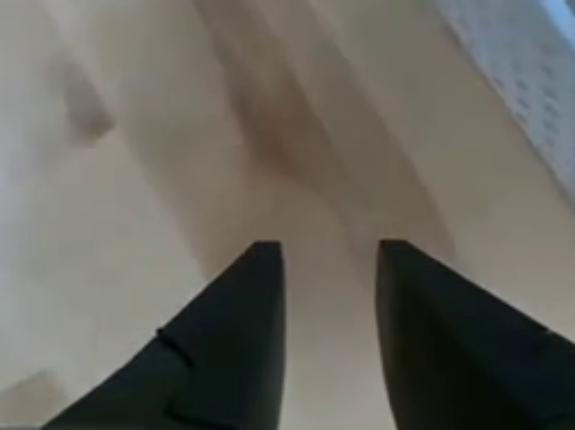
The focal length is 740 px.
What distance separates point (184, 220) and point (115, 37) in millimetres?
48

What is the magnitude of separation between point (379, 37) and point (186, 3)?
47 mm

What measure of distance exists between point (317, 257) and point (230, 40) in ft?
0.190

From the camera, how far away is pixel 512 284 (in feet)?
0.634

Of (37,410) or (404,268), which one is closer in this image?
(404,268)

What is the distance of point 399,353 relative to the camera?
0.096 m

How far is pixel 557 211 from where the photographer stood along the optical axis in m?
0.190

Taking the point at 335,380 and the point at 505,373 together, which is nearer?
the point at 505,373

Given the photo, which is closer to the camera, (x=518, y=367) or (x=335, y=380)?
(x=518, y=367)

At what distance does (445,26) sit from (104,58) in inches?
3.29

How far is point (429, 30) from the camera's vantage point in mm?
180

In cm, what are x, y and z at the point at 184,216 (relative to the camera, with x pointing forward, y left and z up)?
(18.5, 2.6, 0.0)

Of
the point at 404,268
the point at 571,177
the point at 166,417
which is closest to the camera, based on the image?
the point at 166,417

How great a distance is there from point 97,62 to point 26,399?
87 millimetres

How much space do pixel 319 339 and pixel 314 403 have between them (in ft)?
0.056

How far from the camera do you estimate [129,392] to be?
6.5cm

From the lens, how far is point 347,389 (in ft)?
0.641

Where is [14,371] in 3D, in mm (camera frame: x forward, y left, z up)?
(189, 69, -39)

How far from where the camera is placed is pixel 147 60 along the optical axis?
0.177m

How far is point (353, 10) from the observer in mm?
178

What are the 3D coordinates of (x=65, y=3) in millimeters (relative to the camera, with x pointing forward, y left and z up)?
(174, 53, 51)

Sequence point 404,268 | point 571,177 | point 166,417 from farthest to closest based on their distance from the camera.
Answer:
point 571,177 → point 404,268 → point 166,417

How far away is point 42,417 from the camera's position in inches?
7.54
